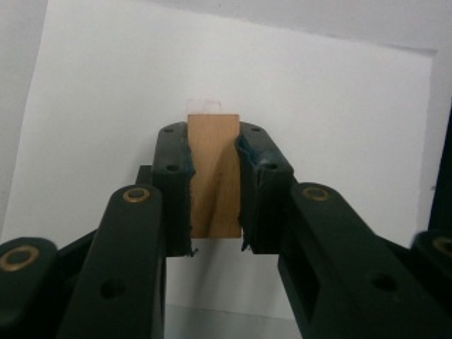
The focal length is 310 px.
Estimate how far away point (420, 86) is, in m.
0.116
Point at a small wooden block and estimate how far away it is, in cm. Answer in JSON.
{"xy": [215, 177], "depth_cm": 9.7}
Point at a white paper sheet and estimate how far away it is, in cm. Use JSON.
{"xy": [318, 141], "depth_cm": 11.2}
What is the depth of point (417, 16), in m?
0.118
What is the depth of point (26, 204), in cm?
10.3
